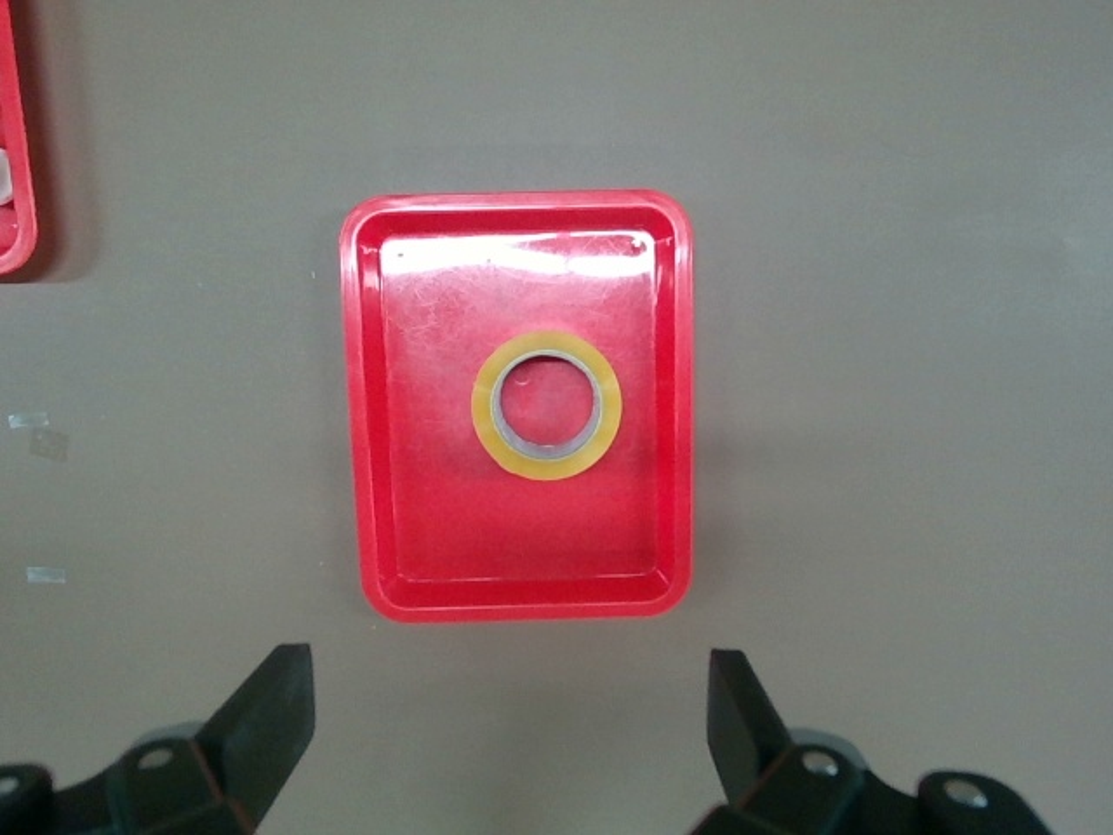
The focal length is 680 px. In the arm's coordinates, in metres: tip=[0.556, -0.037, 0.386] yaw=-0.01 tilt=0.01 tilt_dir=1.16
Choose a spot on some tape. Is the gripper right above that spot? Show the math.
Tape: at (543, 461)
Going straight down, the gripper lands at: (540, 450)
Error right in the picture ≈ 0.003 m
Error up in the picture ≈ -0.006 m
Picture right, in the arm's axes = (cos(yaw), sin(yaw)) = (cos(-0.01), sin(-0.01)) = (1.000, -0.010)
Picture up, in the arm's axes = (-sin(yaw), cos(yaw)) = (0.010, 1.000)
Move = error right × picture right + error up × picture up = 0.003 × (1.000, -0.010) + (-0.006) × (0.010, 1.000) = (0.003, -0.006) m
Target = tip + move = (0.556, -0.037) + (0.003, -0.006) = (0.559, -0.043) m
Distance to move = √(0.003² + (-0.006)²) = 0.007 m
Lined up (within 0.02 m)? 0.007 < 0.02, so yes
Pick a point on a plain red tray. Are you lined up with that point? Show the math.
Plain red tray: at (449, 277)
Going straight down, the gripper lands at: (540, 450)
Error right in the picture ≈ -0.069 m
Error up in the picture ≈ 0.135 m
Picture right, in the arm's axes = (cos(yaw), sin(yaw)) = (cos(-0.01), sin(-0.01)) = (1.000, -0.010)
Picture up, in the arm's axes = (-sin(yaw), cos(yaw)) = (0.010, 1.000)
Move = error right × picture right + error up × picture up = -0.069 × (1.000, -0.010) + 0.135 × (0.010, 1.000) = (-0.068, 0.136) m
Target = tip + move = (0.556, -0.037) + (-0.068, 0.136) = (0.488, 0.099) m
Distance to move = √((-0.068)² + 0.136²) = 0.152 m
Lined up (within 0.02 m)? 0.152 ≥ 0.02, so no
